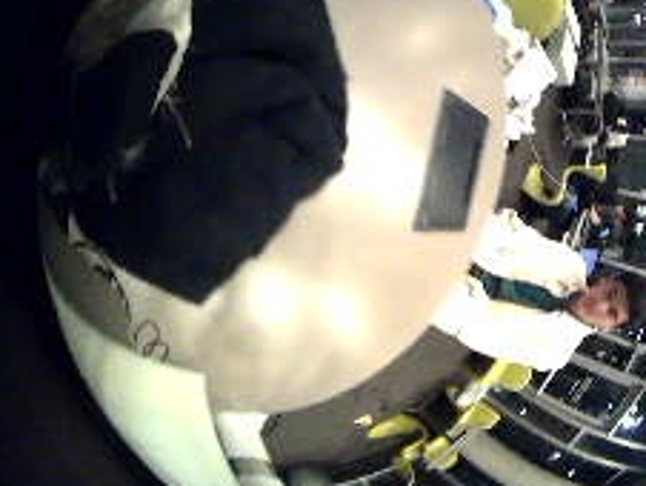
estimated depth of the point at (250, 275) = 0.266 m
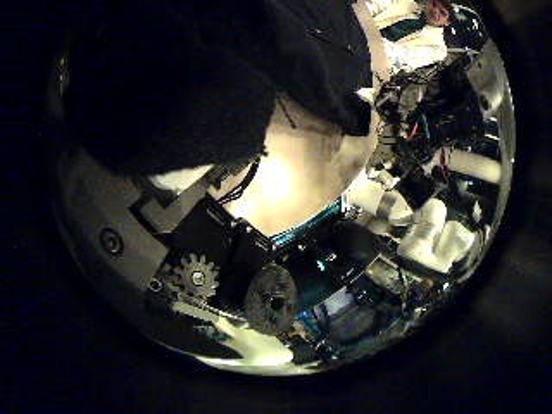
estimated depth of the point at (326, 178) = 0.252 m
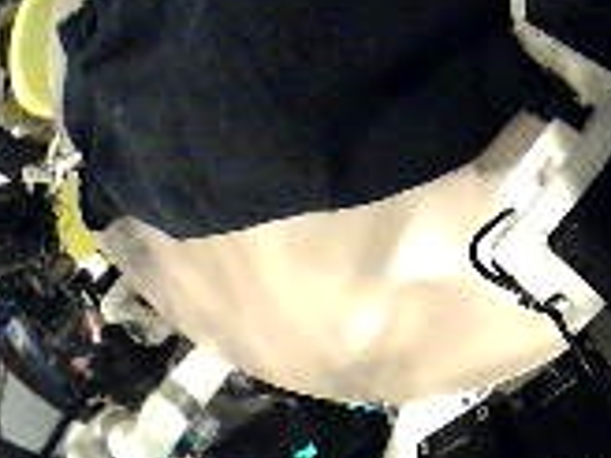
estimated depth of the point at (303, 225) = 0.215 m
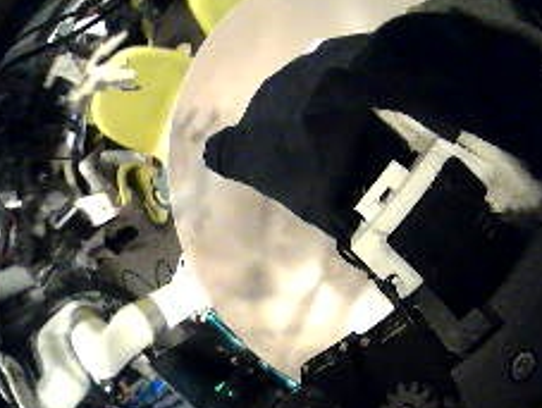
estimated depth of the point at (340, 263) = 0.205 m
